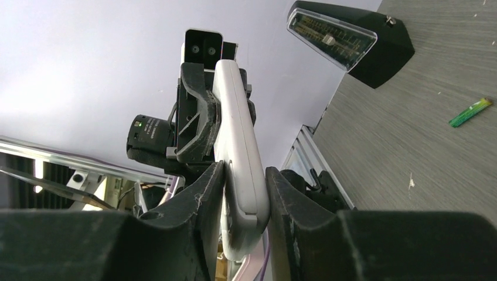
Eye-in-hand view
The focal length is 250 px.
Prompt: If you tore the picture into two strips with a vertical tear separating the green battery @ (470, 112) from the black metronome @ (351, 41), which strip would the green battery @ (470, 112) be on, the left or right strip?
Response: right

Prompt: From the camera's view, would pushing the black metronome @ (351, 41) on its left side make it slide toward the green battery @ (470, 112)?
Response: yes

